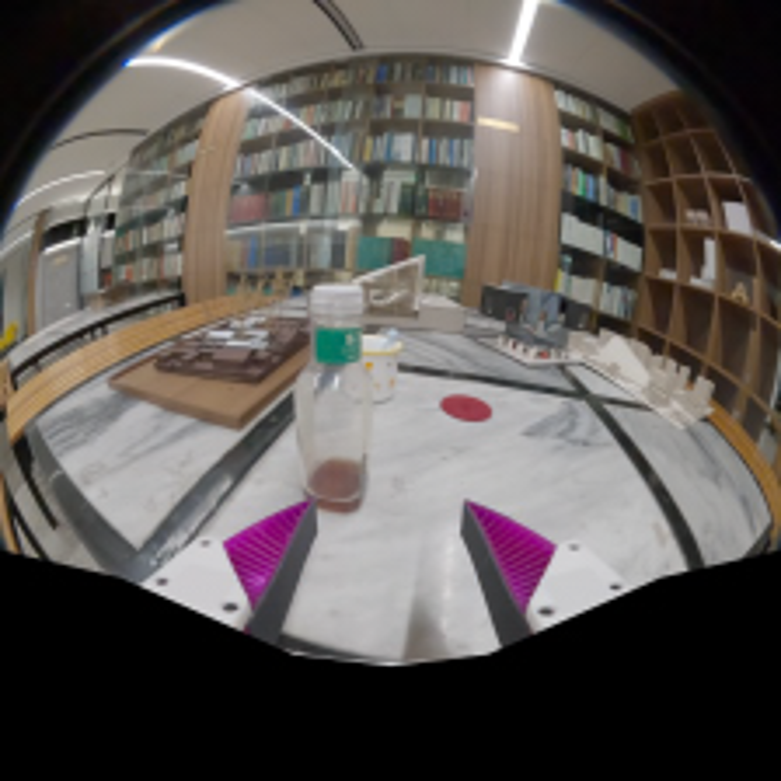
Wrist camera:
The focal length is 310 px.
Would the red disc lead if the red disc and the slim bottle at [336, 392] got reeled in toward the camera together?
No.
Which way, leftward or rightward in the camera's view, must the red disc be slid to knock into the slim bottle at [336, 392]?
Leftward.
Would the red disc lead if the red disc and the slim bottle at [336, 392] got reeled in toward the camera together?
No.
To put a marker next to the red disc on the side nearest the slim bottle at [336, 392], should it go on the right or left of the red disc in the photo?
Left.
